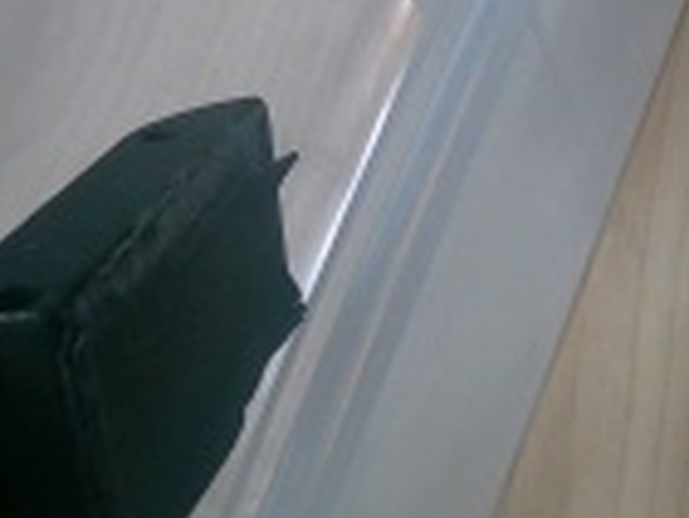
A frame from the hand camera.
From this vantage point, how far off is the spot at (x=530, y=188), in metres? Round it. 0.21 m
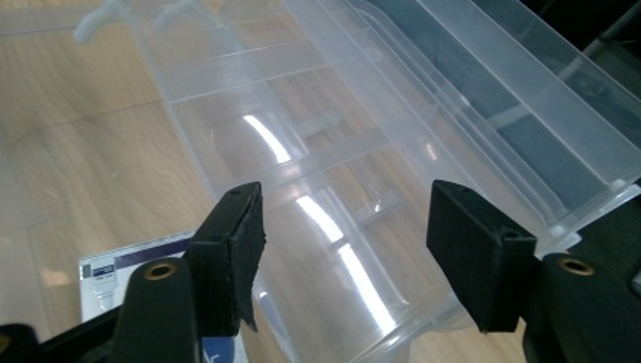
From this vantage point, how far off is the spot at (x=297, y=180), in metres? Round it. 0.31 m
